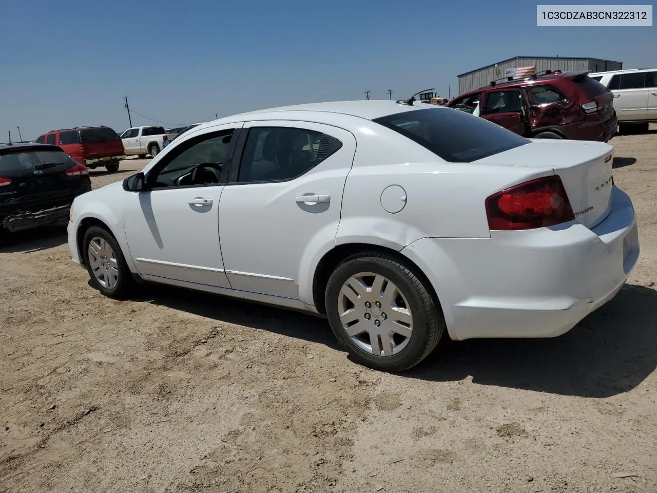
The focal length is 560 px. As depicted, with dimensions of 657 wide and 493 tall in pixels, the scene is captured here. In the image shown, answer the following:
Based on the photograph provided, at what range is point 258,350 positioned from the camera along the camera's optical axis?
4023 millimetres

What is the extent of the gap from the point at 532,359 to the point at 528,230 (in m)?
1.04

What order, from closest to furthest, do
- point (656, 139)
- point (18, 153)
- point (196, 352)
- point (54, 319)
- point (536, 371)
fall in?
point (536, 371) < point (196, 352) < point (54, 319) < point (18, 153) < point (656, 139)

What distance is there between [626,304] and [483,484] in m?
2.35

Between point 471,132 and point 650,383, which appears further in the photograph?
point 471,132

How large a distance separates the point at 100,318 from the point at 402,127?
3.21 m

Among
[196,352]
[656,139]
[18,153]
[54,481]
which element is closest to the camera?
[54,481]

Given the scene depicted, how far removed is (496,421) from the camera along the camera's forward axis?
2881 mm

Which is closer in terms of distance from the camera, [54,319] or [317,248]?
[317,248]

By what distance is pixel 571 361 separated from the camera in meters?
3.39

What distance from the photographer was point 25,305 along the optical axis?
561 cm

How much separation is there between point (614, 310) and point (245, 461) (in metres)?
2.80

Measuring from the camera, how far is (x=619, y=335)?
3.63 meters

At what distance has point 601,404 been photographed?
2924mm

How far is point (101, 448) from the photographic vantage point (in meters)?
2.99

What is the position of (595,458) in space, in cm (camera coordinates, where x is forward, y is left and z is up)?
(251, -119, -94)

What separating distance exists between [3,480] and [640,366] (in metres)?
3.47

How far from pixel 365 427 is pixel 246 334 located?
164cm

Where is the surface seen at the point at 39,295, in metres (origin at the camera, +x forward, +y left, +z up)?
(5.93, 3.04, -0.51)

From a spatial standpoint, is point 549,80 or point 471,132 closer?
point 471,132

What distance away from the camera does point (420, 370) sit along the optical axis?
3475mm

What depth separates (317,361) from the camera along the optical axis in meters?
3.77

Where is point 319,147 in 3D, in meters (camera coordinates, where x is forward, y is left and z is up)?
(3.65, 0.06, 0.64)
